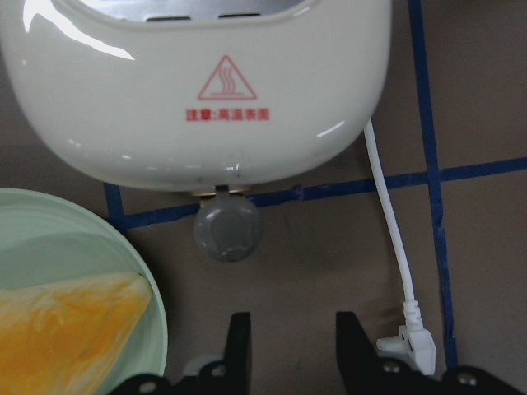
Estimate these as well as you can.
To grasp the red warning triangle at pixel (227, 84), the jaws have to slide left.
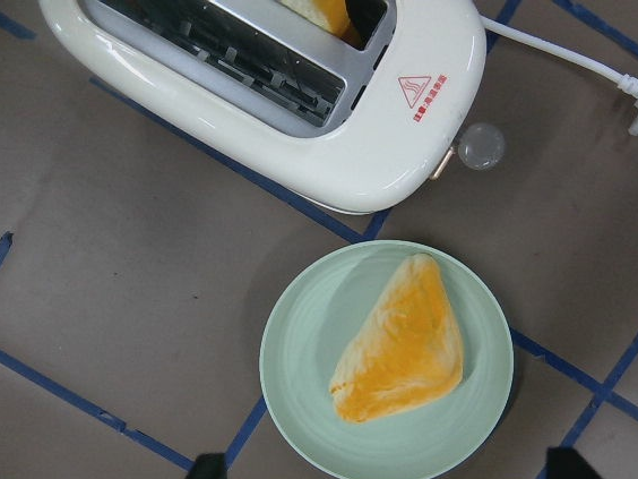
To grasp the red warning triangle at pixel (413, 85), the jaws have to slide right.
